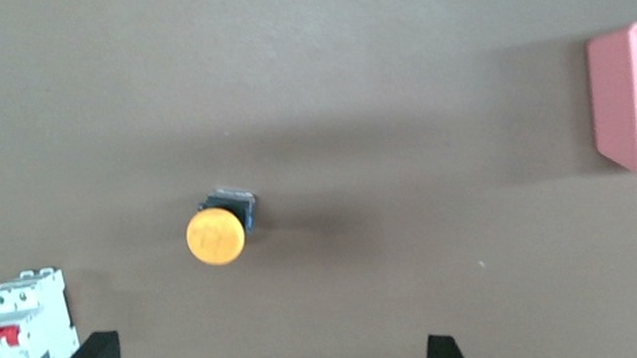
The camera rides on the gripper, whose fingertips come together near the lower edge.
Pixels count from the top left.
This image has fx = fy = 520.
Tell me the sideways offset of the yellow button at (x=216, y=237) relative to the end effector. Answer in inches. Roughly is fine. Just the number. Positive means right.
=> -2
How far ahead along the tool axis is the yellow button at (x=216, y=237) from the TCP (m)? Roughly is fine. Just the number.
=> 0.19
